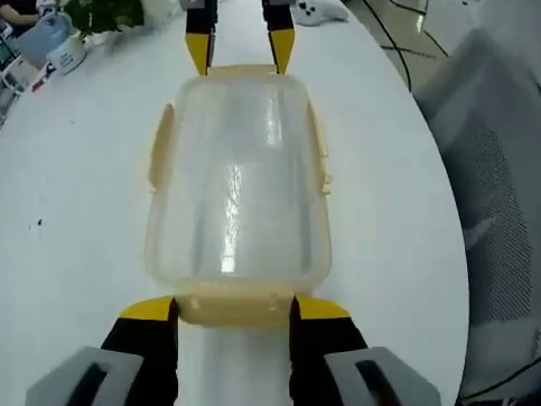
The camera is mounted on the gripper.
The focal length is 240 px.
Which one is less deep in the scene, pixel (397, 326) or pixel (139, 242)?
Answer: Pixel (397, 326).
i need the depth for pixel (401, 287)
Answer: Roughly 19.9 cm.
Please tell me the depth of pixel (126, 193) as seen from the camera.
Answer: Roughly 25.3 cm.
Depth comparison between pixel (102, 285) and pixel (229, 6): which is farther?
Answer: Pixel (229, 6).
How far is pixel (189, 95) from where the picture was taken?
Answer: Roughly 17.0 cm.
